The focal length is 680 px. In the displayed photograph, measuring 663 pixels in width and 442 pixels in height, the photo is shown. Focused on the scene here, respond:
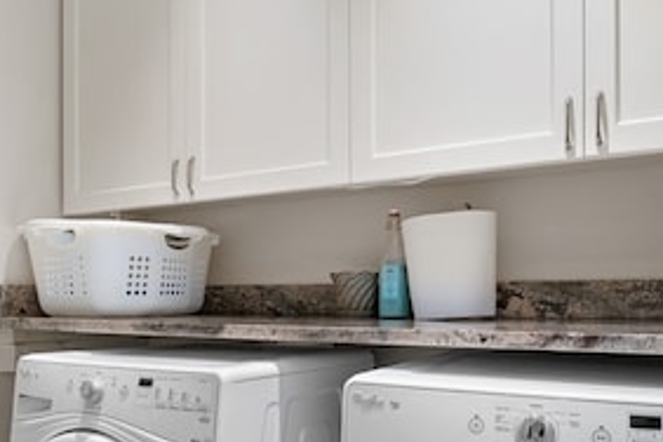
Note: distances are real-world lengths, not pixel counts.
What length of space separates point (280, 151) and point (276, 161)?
30 millimetres

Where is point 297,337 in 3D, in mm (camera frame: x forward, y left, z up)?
(1546, 81, -276)

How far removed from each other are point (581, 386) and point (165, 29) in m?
1.66

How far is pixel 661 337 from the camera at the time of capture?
4.01 feet

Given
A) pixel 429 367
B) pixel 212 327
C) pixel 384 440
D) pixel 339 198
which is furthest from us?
pixel 339 198

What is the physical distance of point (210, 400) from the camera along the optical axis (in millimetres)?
1288

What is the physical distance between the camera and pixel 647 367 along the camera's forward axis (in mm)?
1426

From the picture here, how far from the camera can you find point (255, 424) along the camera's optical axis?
135 cm

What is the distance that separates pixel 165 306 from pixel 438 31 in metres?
1.10

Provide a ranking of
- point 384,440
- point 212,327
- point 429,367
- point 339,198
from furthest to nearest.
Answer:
point 339,198
point 212,327
point 429,367
point 384,440

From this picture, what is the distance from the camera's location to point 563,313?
1.78 meters

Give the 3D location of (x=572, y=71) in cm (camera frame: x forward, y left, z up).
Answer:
(158, -53, 32)

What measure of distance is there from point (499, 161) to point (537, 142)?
92 mm

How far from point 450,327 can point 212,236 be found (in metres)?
0.96

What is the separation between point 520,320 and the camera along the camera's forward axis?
5.79 feet

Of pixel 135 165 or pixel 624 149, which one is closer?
pixel 624 149

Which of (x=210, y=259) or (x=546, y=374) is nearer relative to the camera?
(x=546, y=374)

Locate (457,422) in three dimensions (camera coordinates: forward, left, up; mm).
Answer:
(1124, -213, -345)

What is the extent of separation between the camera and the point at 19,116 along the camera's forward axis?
2.24 meters

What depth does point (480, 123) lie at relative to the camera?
1676 millimetres

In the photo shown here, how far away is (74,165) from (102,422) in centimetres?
119

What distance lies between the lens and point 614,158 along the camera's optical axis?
5.19 feet

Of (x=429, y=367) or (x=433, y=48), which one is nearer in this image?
(x=429, y=367)
